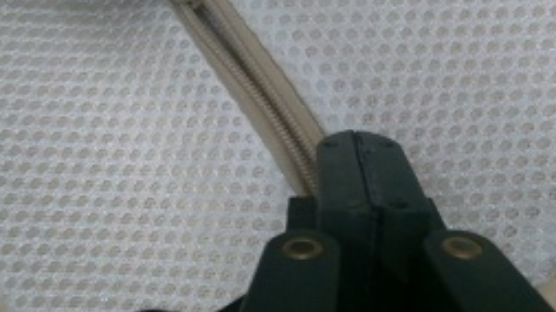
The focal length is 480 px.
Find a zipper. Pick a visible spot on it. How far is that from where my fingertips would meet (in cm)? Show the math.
Where the fingertips would meet: at (350, 181), depth ≈ 11.2 cm
Zipper: at (284, 121), depth ≈ 11.5 cm
Ahead = object depth - fingertip depth = 11.5 - 11.2 = 0.3 cm
Right of the fingertips ≈ -1.6 cm
Down from the fingertips ≈ -1.4 cm
Straight-line distance = √(ahead² + right² + down²) = √(0.3² + (-1.6)² + (-1.4)²) = 2.1 cm
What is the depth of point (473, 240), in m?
0.064
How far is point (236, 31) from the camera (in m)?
0.120
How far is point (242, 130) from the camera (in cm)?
11.5
